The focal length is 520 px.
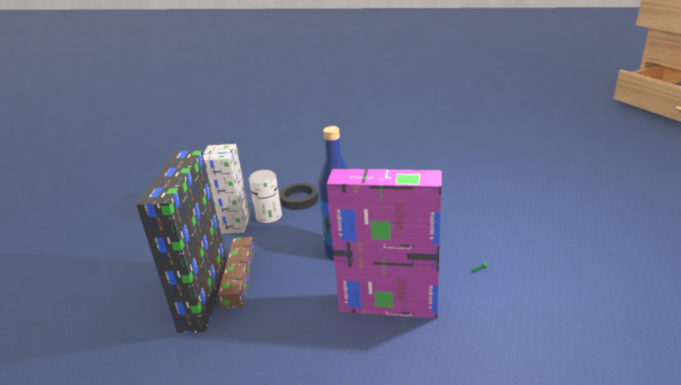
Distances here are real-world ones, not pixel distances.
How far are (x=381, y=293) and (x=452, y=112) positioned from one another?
3.392 feet

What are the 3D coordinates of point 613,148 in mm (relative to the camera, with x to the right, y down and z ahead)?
(794, -127, 1510)

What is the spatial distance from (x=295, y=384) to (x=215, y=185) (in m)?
0.523

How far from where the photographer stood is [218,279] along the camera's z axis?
107.8 cm

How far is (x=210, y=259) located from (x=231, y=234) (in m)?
0.239

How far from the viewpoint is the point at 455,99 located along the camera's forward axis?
6.369 ft

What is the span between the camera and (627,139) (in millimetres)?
1556

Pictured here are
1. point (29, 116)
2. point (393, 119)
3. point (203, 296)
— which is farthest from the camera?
point (29, 116)

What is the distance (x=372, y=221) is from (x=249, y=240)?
39.2 cm

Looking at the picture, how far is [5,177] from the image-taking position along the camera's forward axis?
1.639 metres

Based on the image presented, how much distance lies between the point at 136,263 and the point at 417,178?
28.03 inches

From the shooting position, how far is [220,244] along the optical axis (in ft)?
3.619

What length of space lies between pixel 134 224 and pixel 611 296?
111.5 cm

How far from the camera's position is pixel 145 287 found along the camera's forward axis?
1117mm

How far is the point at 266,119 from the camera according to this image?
1899 mm

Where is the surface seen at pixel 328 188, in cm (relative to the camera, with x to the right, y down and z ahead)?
(-2.1, -0.6, 86.9)

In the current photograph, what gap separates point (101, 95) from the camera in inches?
90.29

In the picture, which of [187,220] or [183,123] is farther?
[183,123]

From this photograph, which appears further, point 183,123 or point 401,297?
point 183,123

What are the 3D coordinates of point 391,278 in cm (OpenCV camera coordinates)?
(9.3, 15.7, 94.5)

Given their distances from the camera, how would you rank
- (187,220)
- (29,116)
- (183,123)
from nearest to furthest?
(187,220) < (183,123) < (29,116)

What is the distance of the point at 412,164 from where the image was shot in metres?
1.519
